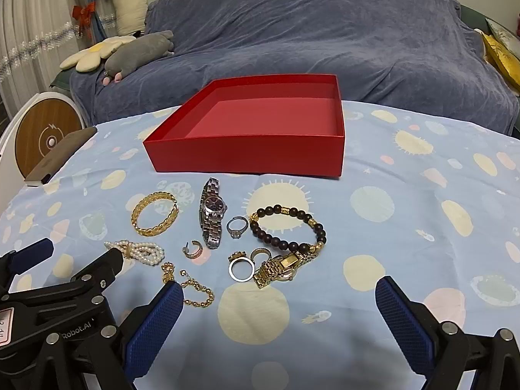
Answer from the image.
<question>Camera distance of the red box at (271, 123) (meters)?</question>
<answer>0.343 m</answer>
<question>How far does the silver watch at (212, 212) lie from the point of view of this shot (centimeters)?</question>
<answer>21.9 cm</answer>
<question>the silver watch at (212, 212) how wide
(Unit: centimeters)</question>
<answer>2.6 cm</answer>
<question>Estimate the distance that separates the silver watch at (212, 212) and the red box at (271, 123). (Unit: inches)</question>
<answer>7.5 in</answer>
